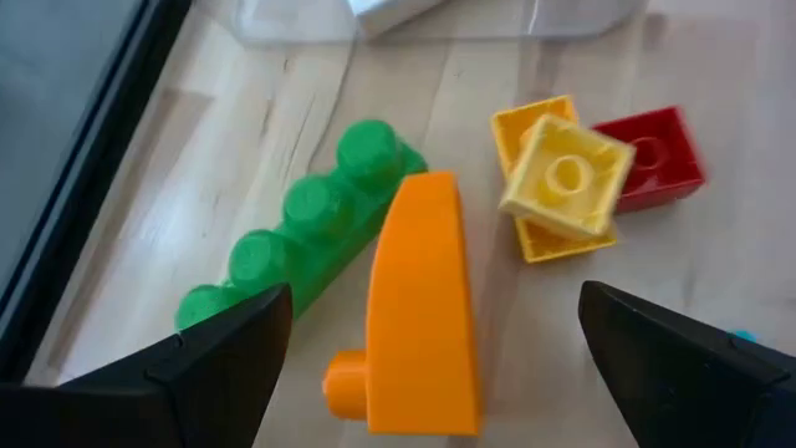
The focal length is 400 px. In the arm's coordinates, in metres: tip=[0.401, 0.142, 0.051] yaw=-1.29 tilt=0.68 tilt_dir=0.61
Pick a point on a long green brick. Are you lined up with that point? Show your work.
Long green brick: at (299, 224)
Going straight down, the gripper lands at: (454, 308)
Error right in the picture ≈ -0.059 m
Error up in the picture ≈ 0.033 m
Picture right, in the arm's axes = (cos(yaw), sin(yaw)) = (cos(-1.29), sin(-1.29)) = (0.277, -0.961)
Picture up, in the arm's axes = (-sin(yaw), cos(yaw)) = (0.961, 0.277)
Move = error right × picture right + error up × picture up = -0.059 × (0.277, -0.961) + 0.033 × (0.961, 0.277) = (0.015, 0.066) m
New position = tip + move = (0.401, 0.142) + (0.015, 0.066) = (0.416, 0.208) m
Length of the move = √(0.015² + 0.066²) = 0.068 m
Lined up (within 0.02 m)? 0.068 ≥ 0.02, so no
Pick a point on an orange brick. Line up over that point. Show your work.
Orange brick: at (423, 316)
Going straight down, the gripper lands at: (454, 308)
Error right in the picture ≈ -0.011 m
Error up in the picture ≈ -0.003 m
Picture right, in the arm's axes = (cos(yaw), sin(yaw)) = (cos(-1.29), sin(-1.29)) = (0.277, -0.961)
Picture up, in the arm's axes = (-sin(yaw), cos(yaw)) = (0.961, 0.277)
Move = error right × picture right + error up × picture up = -0.011 × (0.277, -0.961) + (-0.003) × (0.961, 0.277) = (-0.006, 0.010) m
New position = tip + move = (0.401, 0.142) + (-0.006, 0.010) = (0.395, 0.152) m
Length of the move = √((-0.006)² + 0.010²) = 0.012 m
Lined up already (within 0.02 m)? 0.012 < 0.02, so yes
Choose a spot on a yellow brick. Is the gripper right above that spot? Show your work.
Yellow brick: at (566, 174)
Going straight down, the gripper lands at: (454, 308)
Error right in the picture ≈ 0.040 m
Error up in the picture ≈ 0.042 m
Picture right, in the arm's axes = (cos(yaw), sin(yaw)) = (cos(-1.29), sin(-1.29)) = (0.277, -0.961)
Picture up, in the arm's axes = (-sin(yaw), cos(yaw)) = (0.961, 0.277)
Move = error right × picture right + error up × picture up = 0.040 × (0.277, -0.961) + 0.042 × (0.961, 0.277) = (0.051, -0.027) m
New position = tip + move = (0.401, 0.142) + (0.051, -0.027) = (0.452, 0.115) m
Length of the move = √(0.051² + (-0.027)²) = 0.058 m
Lined up (within 0.02 m)? 0.058 ≥ 0.02, so no
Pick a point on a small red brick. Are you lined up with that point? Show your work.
Small red brick: at (653, 157)
Going straight down, the gripper lands at: (454, 308)
Error right in the picture ≈ 0.074 m
Error up in the picture ≈ 0.054 m
Picture right, in the arm's axes = (cos(yaw), sin(yaw)) = (cos(-1.29), sin(-1.29)) = (0.277, -0.961)
Picture up, in the arm's axes = (-sin(yaw), cos(yaw)) = (0.961, 0.277)
Move = error right × picture right + error up × picture up = 0.074 × (0.277, -0.961) + 0.054 × (0.961, 0.277) = (0.072, -0.056) m
New position = tip + move = (0.401, 0.142) + (0.072, -0.056) = (0.473, 0.086) m
Length of the move = √(0.072² + (-0.056)²) = 0.091 m
Lined up (within 0.02 m)? 0.091 ≥ 0.02, so no
